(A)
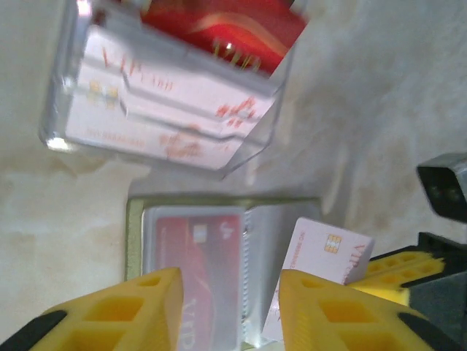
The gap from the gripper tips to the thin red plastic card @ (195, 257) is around 0.08 m.
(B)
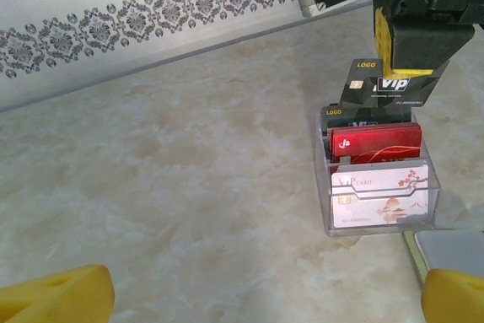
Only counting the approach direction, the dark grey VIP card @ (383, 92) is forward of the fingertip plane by 0.24 m.
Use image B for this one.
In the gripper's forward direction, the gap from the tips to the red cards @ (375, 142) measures 0.24 m.
